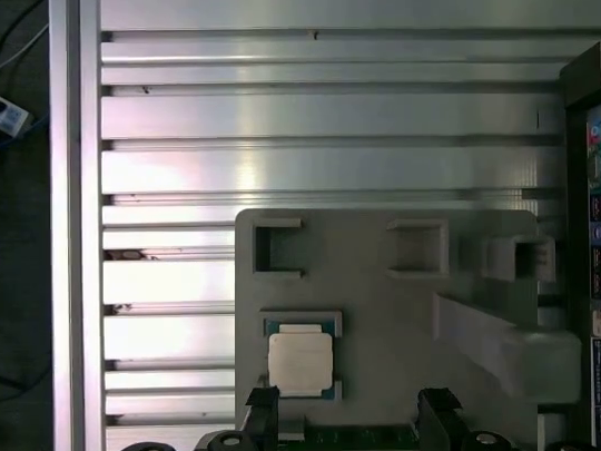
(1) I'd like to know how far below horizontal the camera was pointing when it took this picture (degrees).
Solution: approx. 88°
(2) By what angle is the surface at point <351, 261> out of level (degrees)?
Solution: approx. 0°
